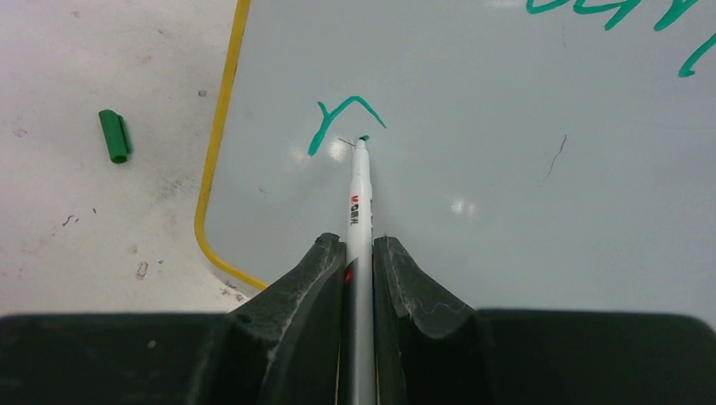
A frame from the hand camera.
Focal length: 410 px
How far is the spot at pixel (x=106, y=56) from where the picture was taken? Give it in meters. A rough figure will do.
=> 0.32 m.
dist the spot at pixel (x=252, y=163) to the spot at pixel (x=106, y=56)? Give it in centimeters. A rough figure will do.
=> 20 cm.
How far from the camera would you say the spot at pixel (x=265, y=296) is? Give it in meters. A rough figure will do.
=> 0.09 m.
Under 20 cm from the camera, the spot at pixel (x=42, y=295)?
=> Nope.
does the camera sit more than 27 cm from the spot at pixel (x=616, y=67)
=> Nope.
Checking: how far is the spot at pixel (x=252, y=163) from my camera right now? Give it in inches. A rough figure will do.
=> 8 in.
